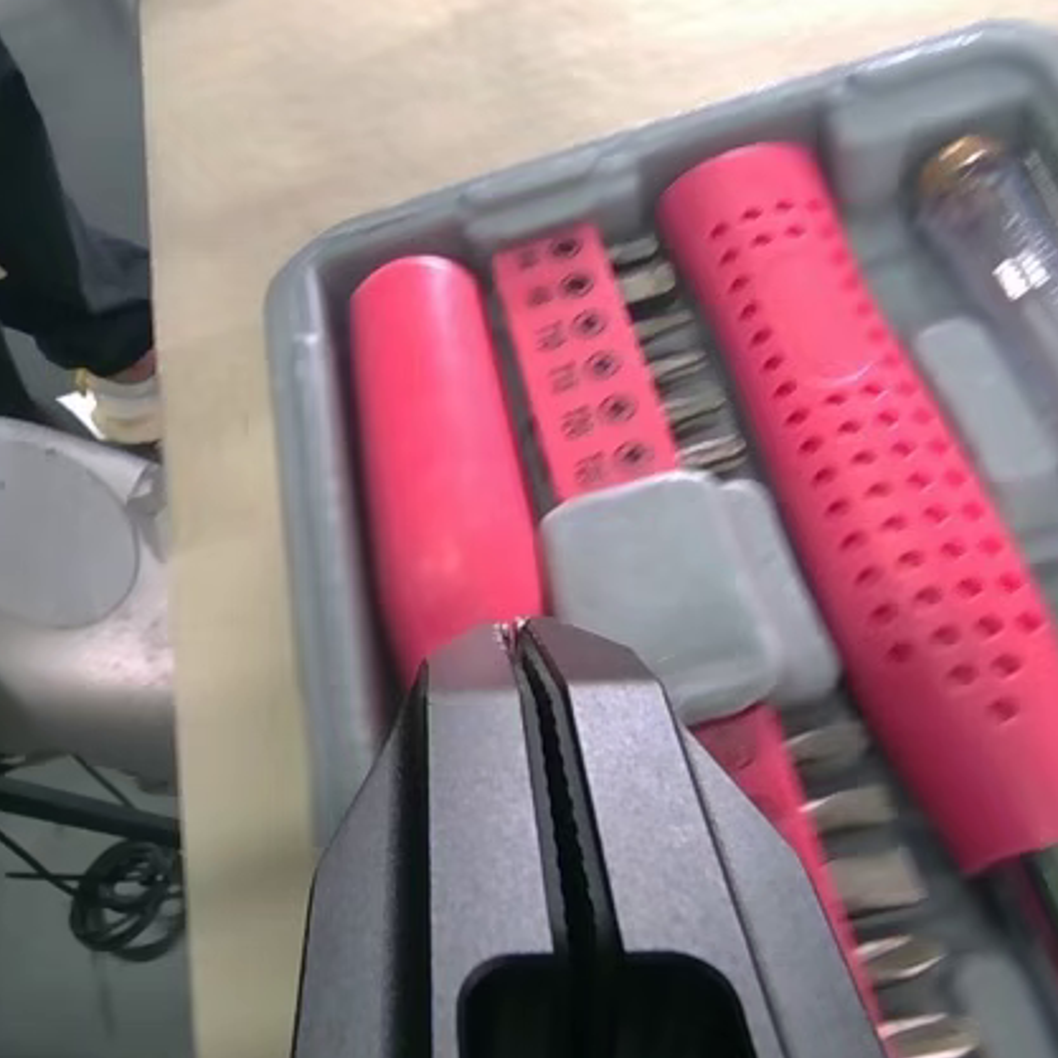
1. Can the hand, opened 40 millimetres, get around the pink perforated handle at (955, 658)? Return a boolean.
true
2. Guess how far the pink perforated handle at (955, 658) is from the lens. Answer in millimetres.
about 107 millimetres
